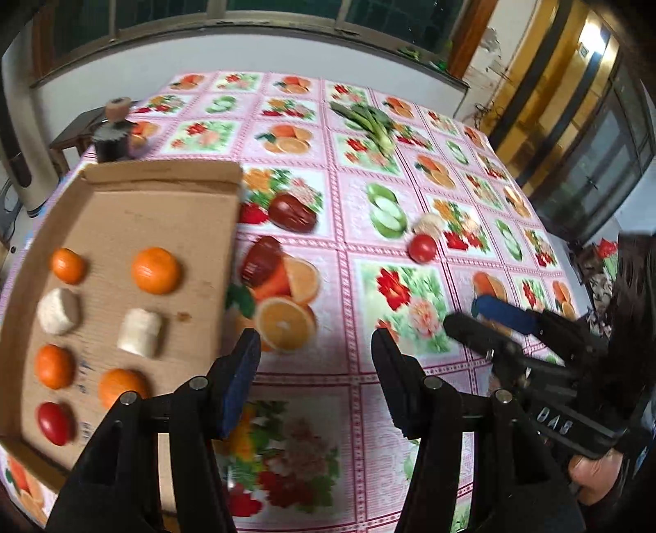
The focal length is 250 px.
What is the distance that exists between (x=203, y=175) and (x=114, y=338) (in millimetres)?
170

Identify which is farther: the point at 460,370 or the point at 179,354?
the point at 460,370

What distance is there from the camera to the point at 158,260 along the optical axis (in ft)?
0.51

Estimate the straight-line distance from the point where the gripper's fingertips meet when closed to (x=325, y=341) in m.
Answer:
0.06

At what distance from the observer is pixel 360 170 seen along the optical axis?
31.4cm

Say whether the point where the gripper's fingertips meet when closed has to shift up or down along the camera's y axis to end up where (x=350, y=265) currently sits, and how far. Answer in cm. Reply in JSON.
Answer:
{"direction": "up", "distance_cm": 3.8}

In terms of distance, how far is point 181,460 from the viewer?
42 mm

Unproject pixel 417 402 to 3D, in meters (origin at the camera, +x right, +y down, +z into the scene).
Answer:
(0.034, 0.044, 0.070)

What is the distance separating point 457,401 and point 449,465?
0.03 meters

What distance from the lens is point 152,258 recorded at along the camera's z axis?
154mm

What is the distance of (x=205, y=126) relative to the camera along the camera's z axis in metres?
0.32

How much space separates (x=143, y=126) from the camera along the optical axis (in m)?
0.29

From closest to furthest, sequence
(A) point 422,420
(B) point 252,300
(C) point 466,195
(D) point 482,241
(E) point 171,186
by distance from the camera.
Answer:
(A) point 422,420, (B) point 252,300, (E) point 171,186, (D) point 482,241, (C) point 466,195

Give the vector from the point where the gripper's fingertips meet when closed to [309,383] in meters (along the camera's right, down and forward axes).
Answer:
(-0.004, 0.047, 0.035)

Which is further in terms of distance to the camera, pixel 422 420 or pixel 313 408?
pixel 313 408

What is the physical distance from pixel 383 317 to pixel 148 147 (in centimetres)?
37.0

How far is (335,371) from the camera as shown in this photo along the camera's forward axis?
17.5cm

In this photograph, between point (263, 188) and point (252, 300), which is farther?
point (263, 188)

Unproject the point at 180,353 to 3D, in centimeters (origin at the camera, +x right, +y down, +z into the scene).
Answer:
(-9.5, 5.9, 15.2)

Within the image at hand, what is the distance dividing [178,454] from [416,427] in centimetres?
7.0

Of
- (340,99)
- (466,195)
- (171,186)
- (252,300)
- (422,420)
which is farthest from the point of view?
(340,99)

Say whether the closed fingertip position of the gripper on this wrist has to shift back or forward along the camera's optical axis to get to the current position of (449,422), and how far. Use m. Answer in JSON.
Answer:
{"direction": "back", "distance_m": 0.075}

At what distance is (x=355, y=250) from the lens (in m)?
0.24

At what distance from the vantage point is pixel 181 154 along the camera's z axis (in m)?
0.27

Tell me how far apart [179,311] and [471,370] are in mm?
262

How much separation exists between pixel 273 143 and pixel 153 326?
276mm

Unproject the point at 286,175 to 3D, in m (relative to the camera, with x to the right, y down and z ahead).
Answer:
(-0.033, -0.109, 0.279)
